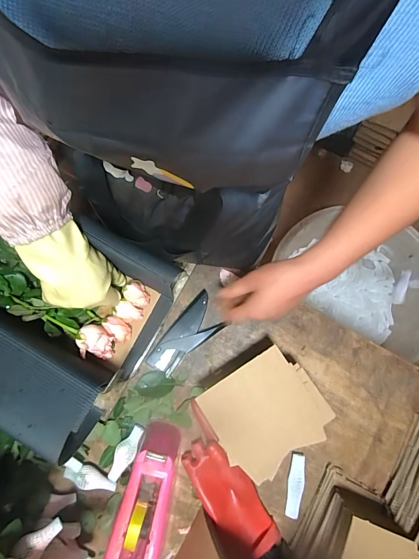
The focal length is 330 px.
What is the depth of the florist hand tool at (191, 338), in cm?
55.6
